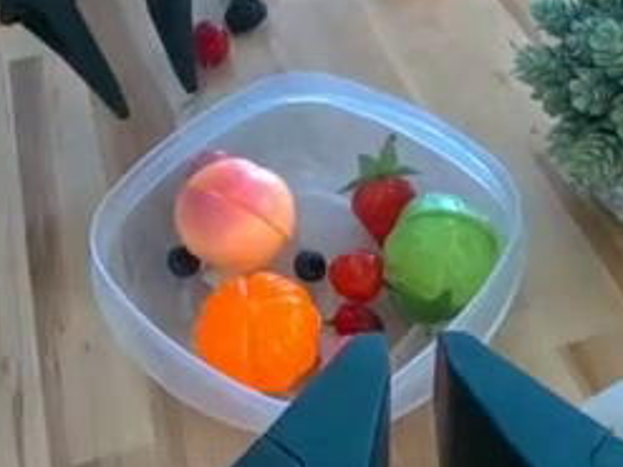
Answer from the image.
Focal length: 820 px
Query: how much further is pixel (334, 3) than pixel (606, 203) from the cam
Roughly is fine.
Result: 15 centimeters.
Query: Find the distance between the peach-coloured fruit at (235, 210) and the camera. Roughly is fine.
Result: 39 centimeters.
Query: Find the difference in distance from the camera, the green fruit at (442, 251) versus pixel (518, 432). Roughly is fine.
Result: 29 centimeters.
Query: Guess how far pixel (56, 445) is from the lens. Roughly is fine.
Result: 36 centimeters.
